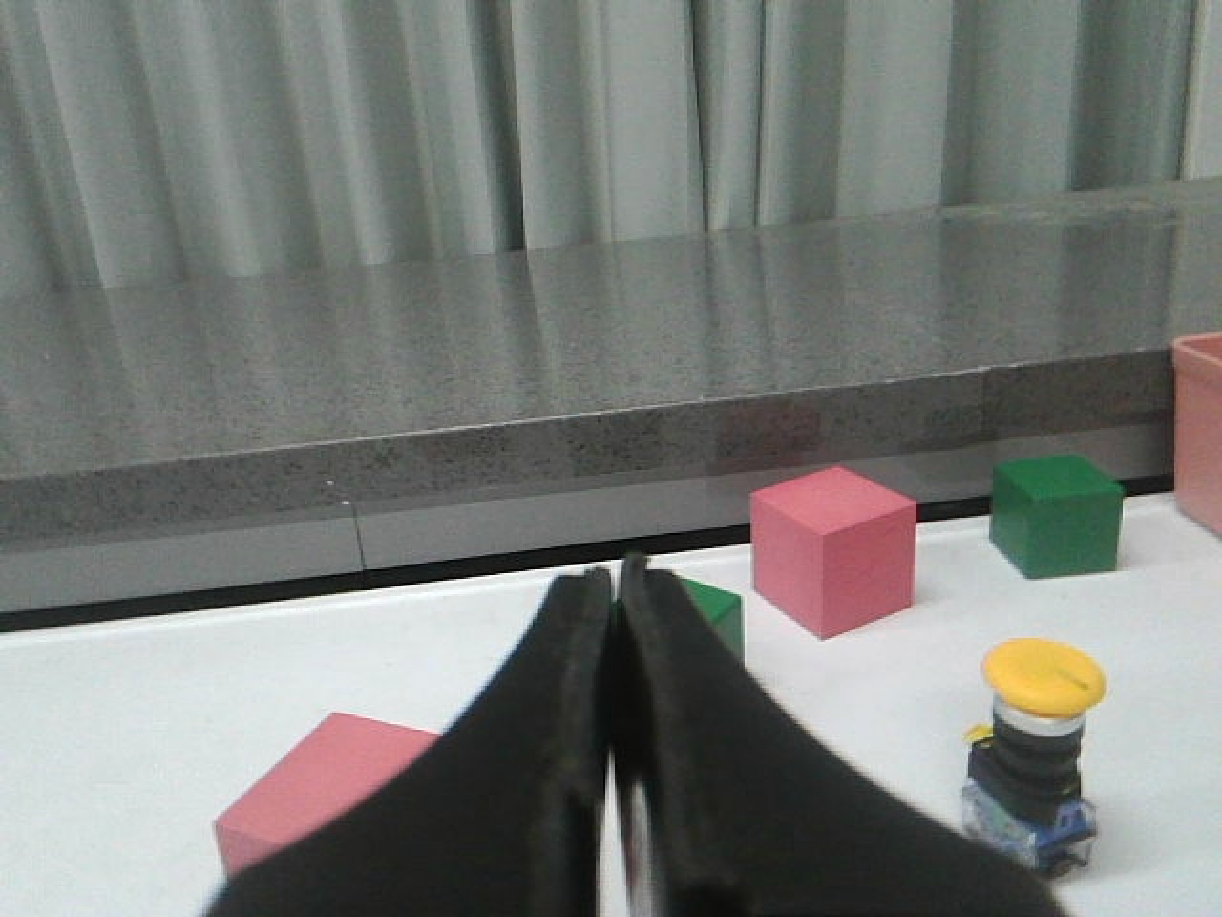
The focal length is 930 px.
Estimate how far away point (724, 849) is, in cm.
5.9
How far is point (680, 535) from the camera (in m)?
0.57
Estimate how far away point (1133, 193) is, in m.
1.10
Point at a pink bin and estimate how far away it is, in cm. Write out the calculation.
Location: (1194, 497)
Edges: (1197, 335), (1197, 520)
Span in the image = 520 − 335 = 185 px
True span ≈ 10.6 cm
Depth = focal length × true span / span in the image = 930 × 10.6 / 185 = 53.3 cm
